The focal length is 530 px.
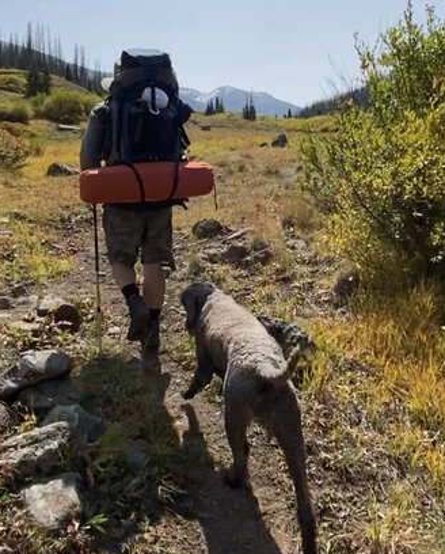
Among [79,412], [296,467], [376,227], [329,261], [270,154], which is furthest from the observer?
[270,154]

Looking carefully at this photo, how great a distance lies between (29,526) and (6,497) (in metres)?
0.23

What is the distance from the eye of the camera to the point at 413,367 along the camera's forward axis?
13.0ft

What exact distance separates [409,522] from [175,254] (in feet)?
17.1

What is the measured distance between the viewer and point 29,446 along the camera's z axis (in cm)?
293

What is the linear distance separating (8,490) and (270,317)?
263 cm

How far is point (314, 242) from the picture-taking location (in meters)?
7.25

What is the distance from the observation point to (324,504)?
3021 mm

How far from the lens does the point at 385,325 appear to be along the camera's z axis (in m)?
4.46

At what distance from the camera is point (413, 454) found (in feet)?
10.7

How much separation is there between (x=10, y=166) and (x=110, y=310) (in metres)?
12.0

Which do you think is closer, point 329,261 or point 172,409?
point 172,409

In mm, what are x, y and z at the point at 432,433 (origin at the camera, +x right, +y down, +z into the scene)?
(1326, 995, 3465)

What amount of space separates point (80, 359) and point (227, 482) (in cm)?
164

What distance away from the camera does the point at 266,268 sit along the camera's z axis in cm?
633

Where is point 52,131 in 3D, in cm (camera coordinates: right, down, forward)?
(-1068, -915, 3279)

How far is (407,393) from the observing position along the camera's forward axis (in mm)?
3766

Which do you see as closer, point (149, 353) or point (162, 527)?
point (162, 527)

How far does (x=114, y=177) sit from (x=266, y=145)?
23047mm

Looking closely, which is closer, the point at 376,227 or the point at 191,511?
the point at 191,511

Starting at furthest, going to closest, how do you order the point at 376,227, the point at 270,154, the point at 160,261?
the point at 270,154 → the point at 376,227 → the point at 160,261

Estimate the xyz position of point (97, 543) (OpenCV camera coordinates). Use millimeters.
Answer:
(-619, 1314, 2590)

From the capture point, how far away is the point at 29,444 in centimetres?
294
